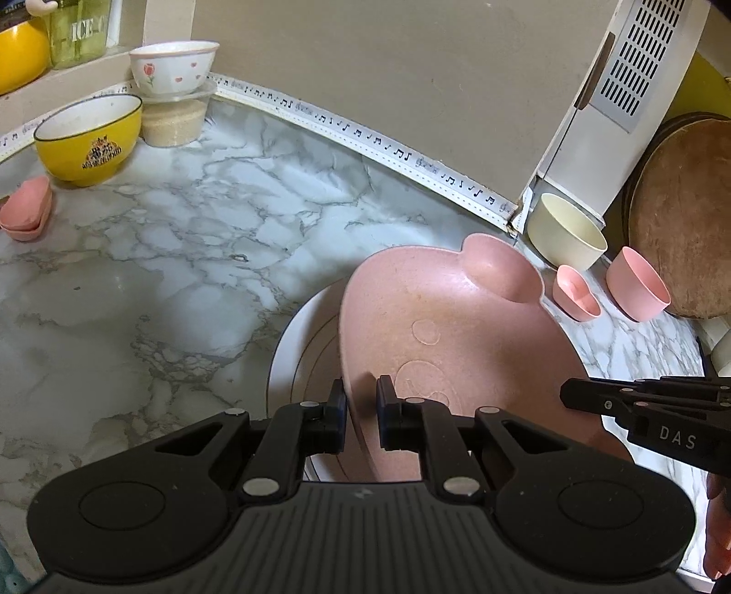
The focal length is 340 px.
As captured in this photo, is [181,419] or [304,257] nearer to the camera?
[181,419]

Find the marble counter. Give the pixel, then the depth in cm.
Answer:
(160, 274), 22.7 cm

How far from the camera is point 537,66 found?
200 millimetres

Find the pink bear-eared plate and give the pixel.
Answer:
(438, 347)

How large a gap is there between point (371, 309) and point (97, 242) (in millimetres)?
243

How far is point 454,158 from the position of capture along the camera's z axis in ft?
0.961

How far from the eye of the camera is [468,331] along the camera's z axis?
22.4 cm

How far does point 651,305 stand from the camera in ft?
1.125

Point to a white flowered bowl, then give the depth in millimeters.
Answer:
[173,66], 258 millimeters

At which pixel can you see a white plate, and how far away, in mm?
[292, 365], 171 mm

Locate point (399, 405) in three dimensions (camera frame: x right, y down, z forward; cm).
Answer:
(1.3, 3.4, 11.1)

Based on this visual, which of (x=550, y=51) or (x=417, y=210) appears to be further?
(x=417, y=210)

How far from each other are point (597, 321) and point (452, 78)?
1.049ft

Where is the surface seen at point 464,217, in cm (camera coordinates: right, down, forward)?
(9.8, -8.2, 30.8)

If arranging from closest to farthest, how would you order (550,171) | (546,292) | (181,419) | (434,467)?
(434,467) → (181,419) → (546,292) → (550,171)

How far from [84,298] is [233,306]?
4.79 inches

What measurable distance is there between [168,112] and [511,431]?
0.437 metres

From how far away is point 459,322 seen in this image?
0.225 meters

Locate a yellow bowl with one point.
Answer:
(87, 137)

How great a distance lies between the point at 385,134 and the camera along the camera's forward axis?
313 millimetres

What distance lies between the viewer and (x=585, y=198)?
439 millimetres

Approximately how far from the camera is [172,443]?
72mm
